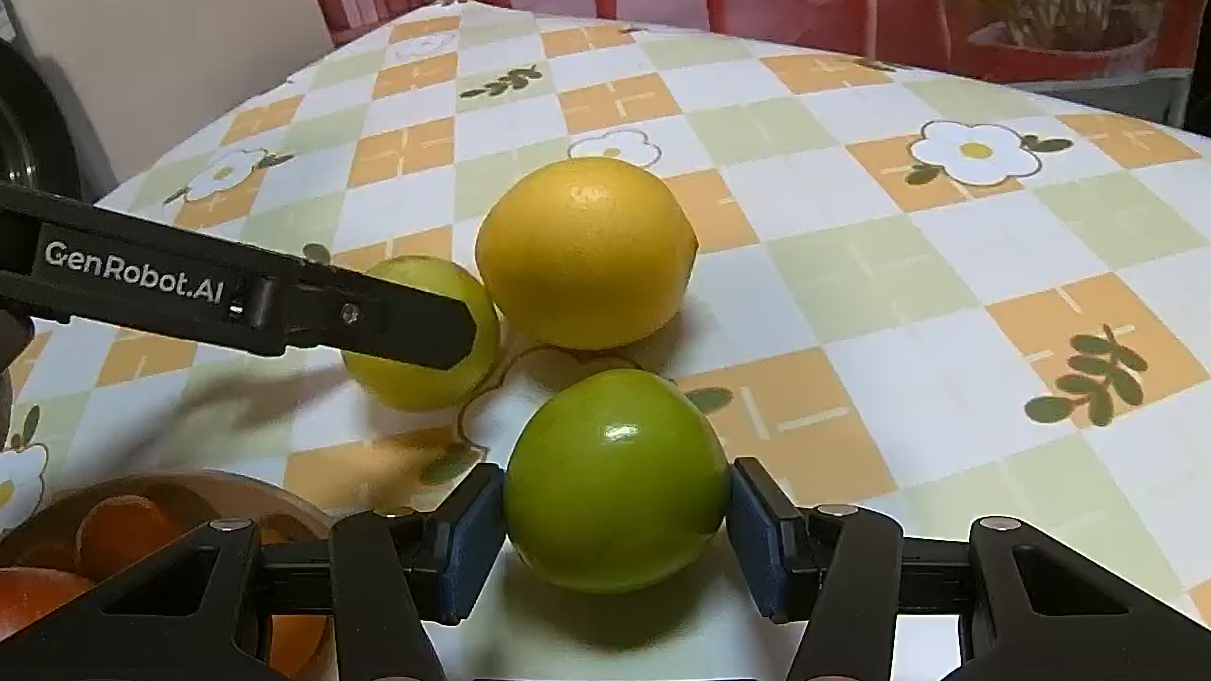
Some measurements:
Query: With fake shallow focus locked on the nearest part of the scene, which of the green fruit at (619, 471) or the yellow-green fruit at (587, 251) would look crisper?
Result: The green fruit
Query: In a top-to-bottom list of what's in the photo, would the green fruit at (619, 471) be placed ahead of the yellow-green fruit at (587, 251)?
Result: No
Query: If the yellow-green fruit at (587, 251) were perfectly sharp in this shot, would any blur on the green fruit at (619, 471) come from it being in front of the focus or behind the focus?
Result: In front of the focus
